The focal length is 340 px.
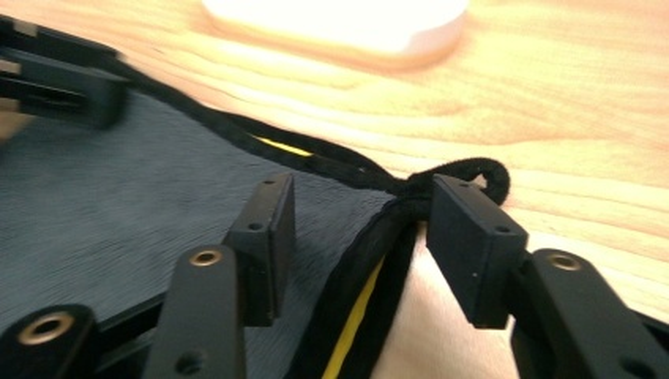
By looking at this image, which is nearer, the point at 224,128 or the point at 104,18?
the point at 224,128

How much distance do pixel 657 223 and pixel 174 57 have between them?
0.815ft

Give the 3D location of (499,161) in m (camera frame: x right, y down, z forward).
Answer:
(0.069, -0.011, 0.143)

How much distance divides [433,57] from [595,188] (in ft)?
0.315

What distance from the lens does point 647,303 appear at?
11.1 cm

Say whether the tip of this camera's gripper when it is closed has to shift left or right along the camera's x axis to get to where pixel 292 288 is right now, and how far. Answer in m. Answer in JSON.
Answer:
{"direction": "left", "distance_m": 0.021}

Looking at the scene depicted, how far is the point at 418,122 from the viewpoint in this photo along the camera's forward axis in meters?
0.161

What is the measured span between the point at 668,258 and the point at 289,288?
0.130 meters

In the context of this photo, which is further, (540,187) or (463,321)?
(540,187)

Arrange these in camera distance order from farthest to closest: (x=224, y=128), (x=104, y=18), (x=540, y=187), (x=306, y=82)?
(x=104, y=18) → (x=306, y=82) → (x=224, y=128) → (x=540, y=187)

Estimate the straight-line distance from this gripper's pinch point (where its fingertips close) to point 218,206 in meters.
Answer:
0.055

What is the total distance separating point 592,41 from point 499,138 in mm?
89

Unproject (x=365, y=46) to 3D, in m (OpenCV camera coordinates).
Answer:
(0.016, -0.073, 0.176)

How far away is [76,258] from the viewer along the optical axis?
0.121 meters

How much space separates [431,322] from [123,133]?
6.23 inches

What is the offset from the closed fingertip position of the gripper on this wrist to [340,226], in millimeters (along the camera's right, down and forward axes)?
(-7, 6, -1)

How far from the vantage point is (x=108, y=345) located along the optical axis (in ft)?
0.197

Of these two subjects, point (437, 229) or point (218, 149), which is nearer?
point (437, 229)

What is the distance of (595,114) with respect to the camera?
155 millimetres

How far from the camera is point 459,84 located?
0.172m

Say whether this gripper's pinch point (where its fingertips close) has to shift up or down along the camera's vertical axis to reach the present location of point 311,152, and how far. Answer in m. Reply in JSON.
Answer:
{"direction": "up", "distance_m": 0.023}

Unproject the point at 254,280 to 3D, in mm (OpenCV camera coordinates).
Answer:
(-17, 19, 73)

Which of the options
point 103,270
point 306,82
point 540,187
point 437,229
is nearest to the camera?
point 437,229

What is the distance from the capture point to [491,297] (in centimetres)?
7.3

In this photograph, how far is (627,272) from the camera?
0.117 meters

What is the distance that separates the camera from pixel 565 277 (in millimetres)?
61

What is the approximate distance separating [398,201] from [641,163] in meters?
0.108
